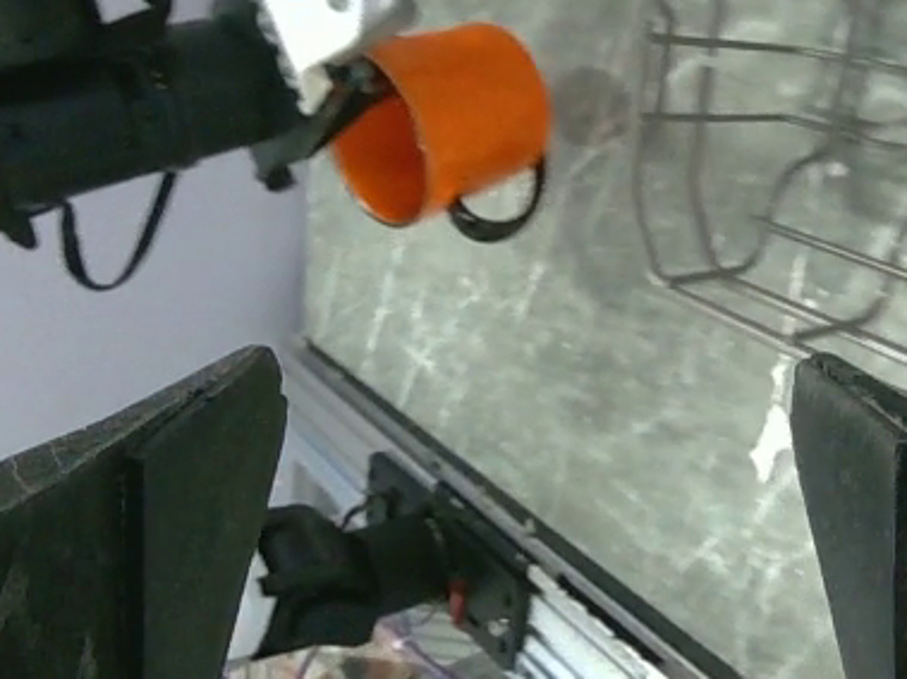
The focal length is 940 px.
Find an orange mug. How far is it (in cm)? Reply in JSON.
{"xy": [455, 123], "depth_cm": 43.1}
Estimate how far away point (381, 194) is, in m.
0.475
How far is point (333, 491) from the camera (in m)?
0.797
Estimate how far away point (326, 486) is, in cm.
81.0
